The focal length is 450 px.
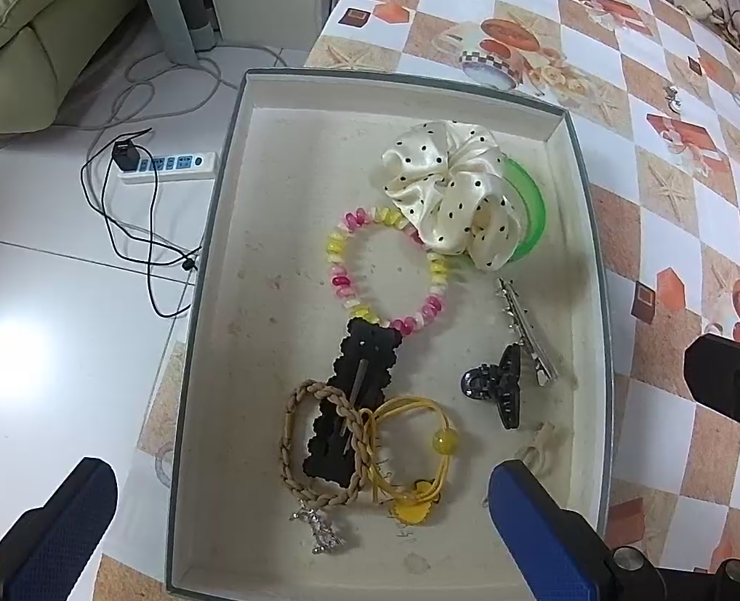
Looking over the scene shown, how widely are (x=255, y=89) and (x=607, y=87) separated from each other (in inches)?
11.73

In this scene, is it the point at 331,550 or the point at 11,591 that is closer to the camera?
the point at 11,591

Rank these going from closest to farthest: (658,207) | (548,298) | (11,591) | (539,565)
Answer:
(11,591) → (539,565) → (548,298) → (658,207)

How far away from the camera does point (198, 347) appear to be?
0.202m

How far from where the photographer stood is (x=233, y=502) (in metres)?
0.200

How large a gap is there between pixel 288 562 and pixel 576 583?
0.171 m

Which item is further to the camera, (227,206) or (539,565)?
(227,206)

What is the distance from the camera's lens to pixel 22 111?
68.9cm

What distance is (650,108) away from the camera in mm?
327

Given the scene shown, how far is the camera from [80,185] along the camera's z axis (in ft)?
2.842

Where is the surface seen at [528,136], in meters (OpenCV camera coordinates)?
(0.115, -0.116, 0.290)

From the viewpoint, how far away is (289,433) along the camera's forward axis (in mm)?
211

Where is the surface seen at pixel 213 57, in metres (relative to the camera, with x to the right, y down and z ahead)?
(-0.384, -0.651, 1.004)

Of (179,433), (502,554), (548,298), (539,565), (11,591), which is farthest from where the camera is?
(548,298)

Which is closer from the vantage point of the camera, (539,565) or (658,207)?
(539,565)

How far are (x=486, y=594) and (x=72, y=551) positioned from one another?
20.4 cm

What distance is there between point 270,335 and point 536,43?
1.106 ft

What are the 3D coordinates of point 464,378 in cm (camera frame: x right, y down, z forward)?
(5.0, 4.0, 22.8)

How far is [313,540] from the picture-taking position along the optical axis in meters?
0.198

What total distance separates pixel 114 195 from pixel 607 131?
94.5 centimetres

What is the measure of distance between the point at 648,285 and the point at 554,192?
0.303ft

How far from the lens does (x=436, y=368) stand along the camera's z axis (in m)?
0.231

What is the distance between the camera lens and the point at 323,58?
0.978ft
